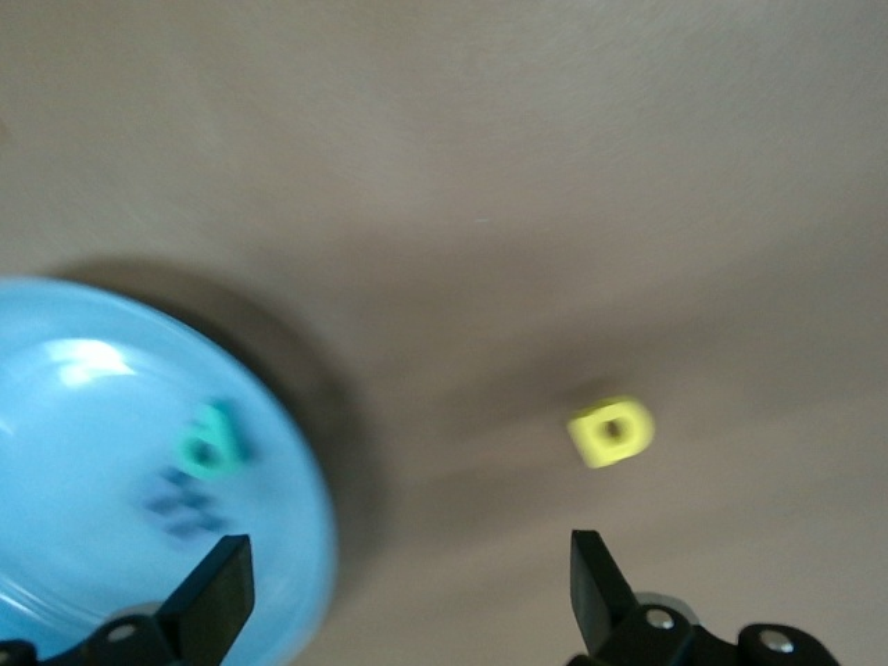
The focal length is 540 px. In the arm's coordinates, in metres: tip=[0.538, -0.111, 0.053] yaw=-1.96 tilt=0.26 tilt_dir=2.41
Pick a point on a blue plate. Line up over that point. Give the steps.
Blue plate: pixel (108, 382)
Spot straight below the gripper: (435, 444)
Gap right in the picture ~ -0.134 m
Gap up in the picture ~ 0.026 m
Picture right, in the arm's axes = (cos(yaw), sin(yaw)) = (cos(-1.96), sin(-1.96)) = (-0.379, -0.925)
Picture up, in the arm's axes = (-sin(yaw), cos(yaw)) = (0.925, -0.379)
Move = gap right * picture right + gap up * picture up = -0.134 * (-0.379, -0.925) + 0.026 * (0.925, -0.379) = (0.075, 0.114) m
New position = tip + move = (0.538, -0.111) + (0.075, 0.114) = (0.613, 0.003) m
Distance to move = sqrt(0.075**2 + 0.114**2) = 0.136 m
Lined up before the move (within 0.02 m)? 0.136 >= 0.02, so no
